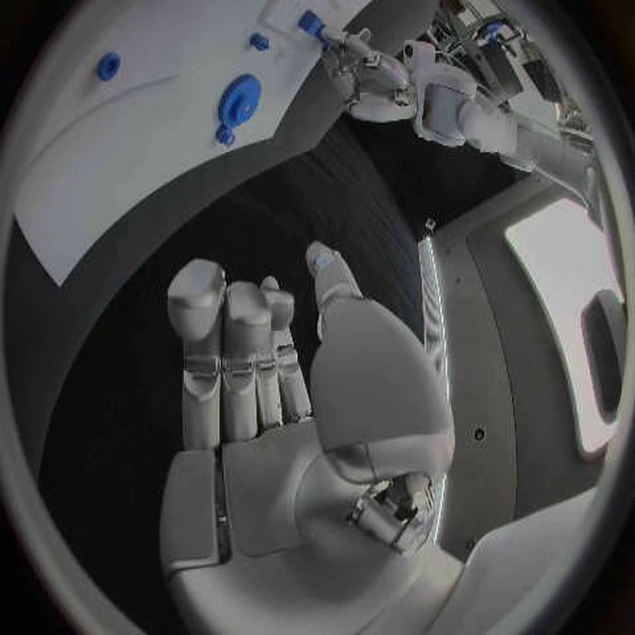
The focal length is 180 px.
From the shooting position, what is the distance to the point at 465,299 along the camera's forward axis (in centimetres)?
143.7

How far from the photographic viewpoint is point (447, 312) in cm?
156.8

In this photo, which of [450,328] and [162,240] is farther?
[450,328]

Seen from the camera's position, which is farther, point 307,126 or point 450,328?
point 450,328

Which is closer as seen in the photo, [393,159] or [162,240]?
[162,240]

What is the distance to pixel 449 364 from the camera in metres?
1.328

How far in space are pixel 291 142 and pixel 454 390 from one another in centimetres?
173.2

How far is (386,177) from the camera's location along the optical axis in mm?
2317

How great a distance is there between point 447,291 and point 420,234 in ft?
4.063

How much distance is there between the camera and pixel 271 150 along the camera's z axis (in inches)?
13.84

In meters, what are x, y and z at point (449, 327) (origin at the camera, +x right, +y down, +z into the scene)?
(1.365, 0.081, 1.487)

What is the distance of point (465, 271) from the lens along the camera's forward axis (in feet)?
5.119

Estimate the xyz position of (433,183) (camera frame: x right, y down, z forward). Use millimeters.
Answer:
(1737, -1556, 1961)

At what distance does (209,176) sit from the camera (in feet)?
0.755

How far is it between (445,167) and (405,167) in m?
0.587

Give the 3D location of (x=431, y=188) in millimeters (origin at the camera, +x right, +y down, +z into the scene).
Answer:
(1743, -1516, 2020)

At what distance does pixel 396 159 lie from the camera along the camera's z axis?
2083 mm

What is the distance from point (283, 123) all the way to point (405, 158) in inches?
105.36

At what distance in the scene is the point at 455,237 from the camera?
6.165 feet

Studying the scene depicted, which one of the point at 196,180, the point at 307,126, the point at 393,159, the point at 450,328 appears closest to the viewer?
the point at 196,180

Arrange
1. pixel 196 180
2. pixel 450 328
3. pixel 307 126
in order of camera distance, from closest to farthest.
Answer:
pixel 196 180 < pixel 307 126 < pixel 450 328

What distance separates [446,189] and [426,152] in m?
0.512

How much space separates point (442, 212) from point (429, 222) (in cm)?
26.3
